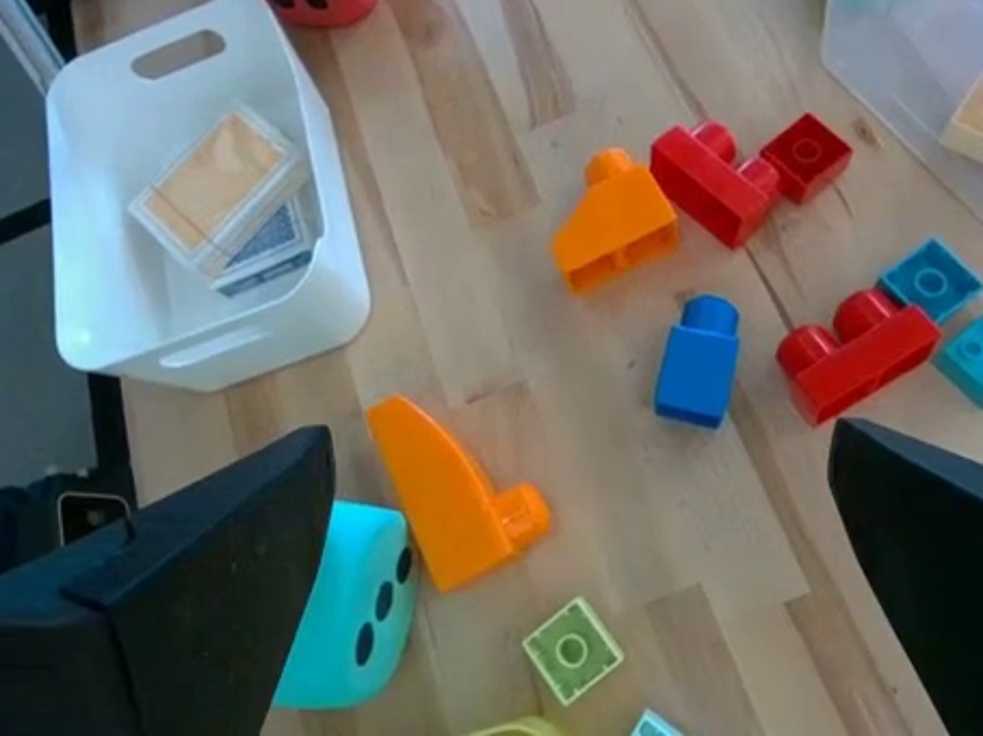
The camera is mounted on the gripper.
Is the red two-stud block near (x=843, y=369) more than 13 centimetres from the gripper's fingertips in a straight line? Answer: Yes.
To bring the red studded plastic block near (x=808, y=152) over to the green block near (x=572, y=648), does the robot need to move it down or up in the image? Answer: down
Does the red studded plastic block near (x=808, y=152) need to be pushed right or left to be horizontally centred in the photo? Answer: left
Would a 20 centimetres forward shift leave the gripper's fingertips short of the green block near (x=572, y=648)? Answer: No.
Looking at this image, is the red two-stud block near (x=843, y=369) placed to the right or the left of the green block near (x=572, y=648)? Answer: right
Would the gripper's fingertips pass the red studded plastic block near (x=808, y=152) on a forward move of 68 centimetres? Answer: Yes.
